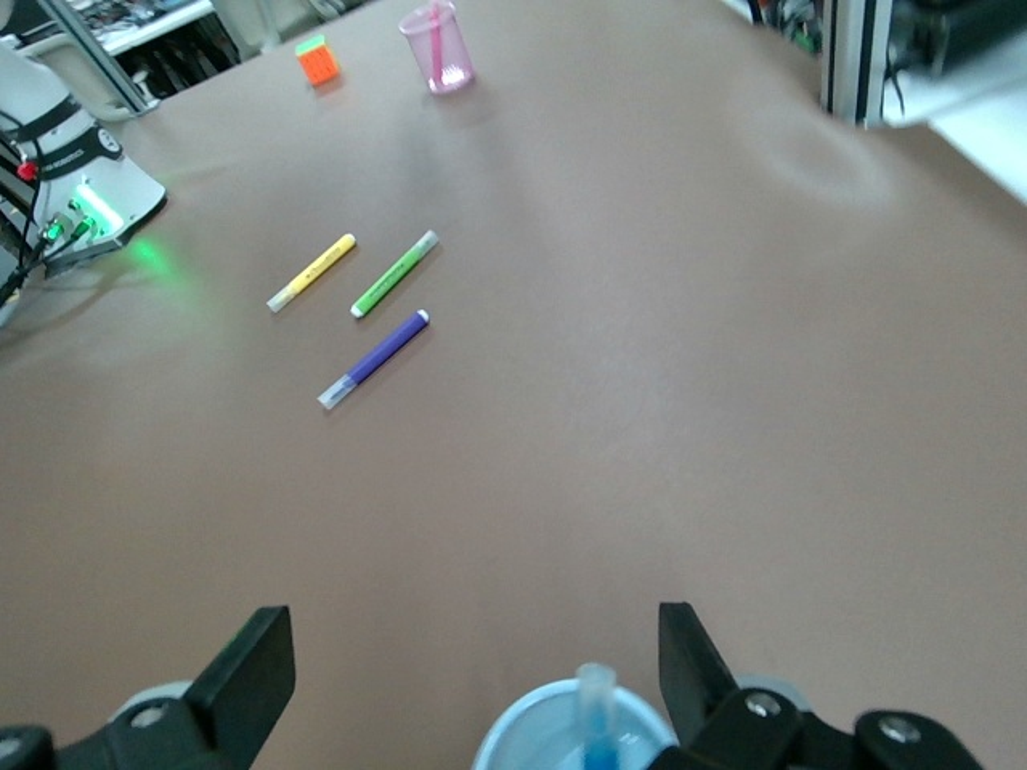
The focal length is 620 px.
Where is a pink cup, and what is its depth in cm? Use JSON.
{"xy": [429, 28], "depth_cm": 90.5}
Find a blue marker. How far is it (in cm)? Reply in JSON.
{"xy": [408, 329], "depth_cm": 60.2}
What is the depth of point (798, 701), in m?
0.314
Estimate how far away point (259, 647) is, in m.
0.129
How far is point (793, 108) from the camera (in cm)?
64.8
